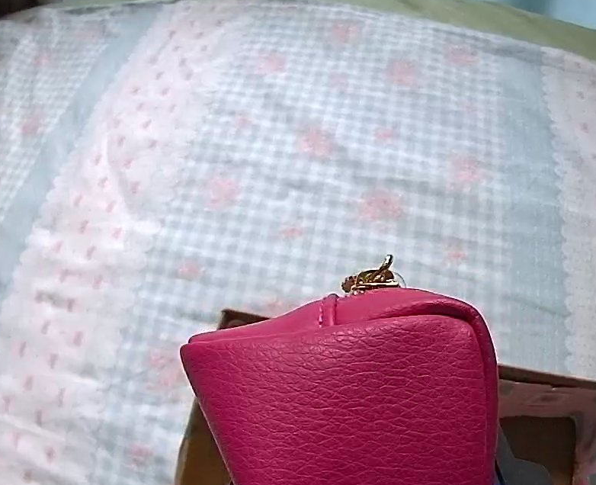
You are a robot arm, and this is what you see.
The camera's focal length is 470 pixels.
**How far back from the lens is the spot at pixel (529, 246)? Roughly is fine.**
45 cm.

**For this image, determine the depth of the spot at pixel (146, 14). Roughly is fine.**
71 cm.

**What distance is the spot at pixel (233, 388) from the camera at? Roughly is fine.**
8 cm.

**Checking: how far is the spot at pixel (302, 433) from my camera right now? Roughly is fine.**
8 cm.

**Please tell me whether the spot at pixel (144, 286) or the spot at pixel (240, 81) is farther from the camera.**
The spot at pixel (240, 81).

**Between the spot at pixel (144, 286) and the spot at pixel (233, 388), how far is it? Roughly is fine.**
41 cm.

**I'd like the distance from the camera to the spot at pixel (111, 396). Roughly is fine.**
41 cm.

